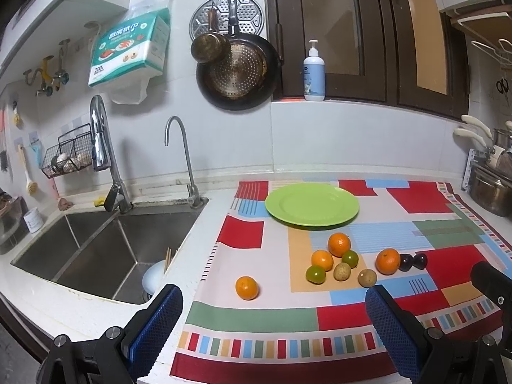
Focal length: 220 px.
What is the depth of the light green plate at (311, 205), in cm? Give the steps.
Actual span: about 21.4 cm
Edge pixels: (265, 204), (358, 204)
Span in the image = 358 - 265 = 93 px
Distance from the camera = focal length * actual span / span in the image = 220 * 21.4 / 93 = 50.6 cm
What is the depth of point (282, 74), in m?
0.54
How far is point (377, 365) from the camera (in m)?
0.19
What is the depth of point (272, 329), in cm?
25.1
